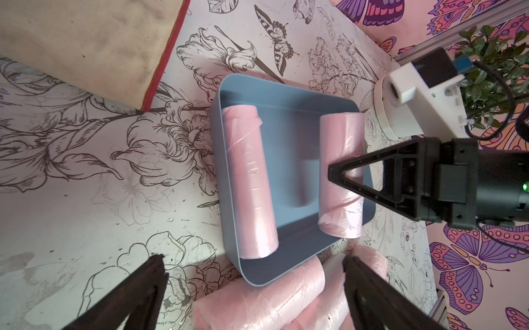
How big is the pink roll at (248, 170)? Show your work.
Physical size ≈ 12.5 cm
Edge pixels: (240, 105), (259, 257)
Apparent size = √((259 − 240)² + (257 − 105)²) = 153 px
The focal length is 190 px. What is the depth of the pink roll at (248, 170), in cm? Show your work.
Distance from the camera = focal length × physical size / apparent size = 190 × 12.5 / 153 = 15.5 cm
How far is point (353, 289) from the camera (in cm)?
8.8
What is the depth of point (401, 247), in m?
0.448
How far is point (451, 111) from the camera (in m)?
0.153
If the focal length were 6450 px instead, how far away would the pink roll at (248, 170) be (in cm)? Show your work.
Distance from the camera = focal length × physical size / apparent size = 6450 × 12.5 / 153 = 527.0 cm
